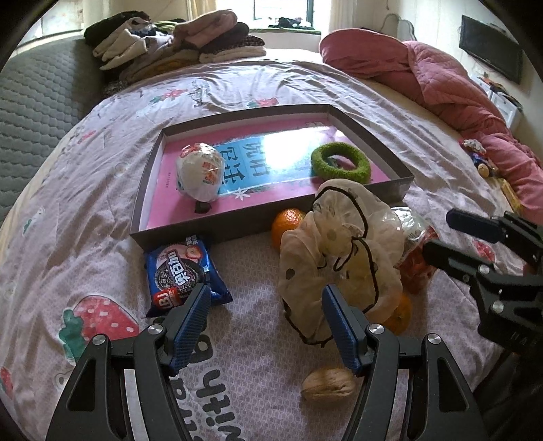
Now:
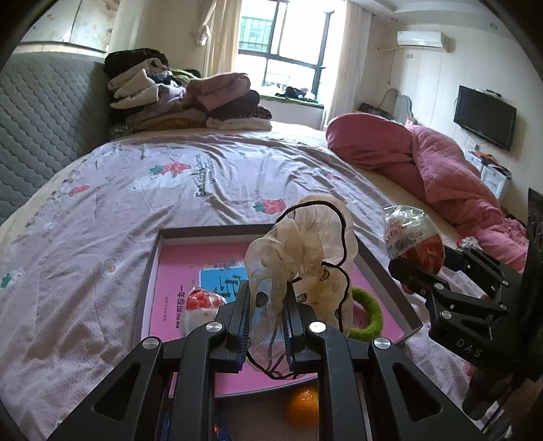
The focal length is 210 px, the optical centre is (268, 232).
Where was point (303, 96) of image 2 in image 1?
[297, 24]
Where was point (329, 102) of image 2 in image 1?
[326, 28]
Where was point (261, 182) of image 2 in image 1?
[254, 89]
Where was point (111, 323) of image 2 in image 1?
[121, 205]
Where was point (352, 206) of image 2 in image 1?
[344, 100]
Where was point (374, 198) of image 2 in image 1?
[368, 96]
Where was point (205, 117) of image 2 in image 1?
[197, 54]
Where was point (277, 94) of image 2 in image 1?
[270, 26]
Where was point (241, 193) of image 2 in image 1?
[236, 97]
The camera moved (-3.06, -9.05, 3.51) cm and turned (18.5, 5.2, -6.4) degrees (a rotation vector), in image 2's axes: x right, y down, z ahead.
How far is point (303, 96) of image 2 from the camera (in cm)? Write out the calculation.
Same point in image 1: (297, 24)
Lens distortion: too large to triangulate
Depth ≈ 261.9 cm
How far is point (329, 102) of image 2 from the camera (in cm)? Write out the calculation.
Same point in image 1: (326, 28)
Lens distortion: too large to triangulate
Depth ≈ 246.0 cm
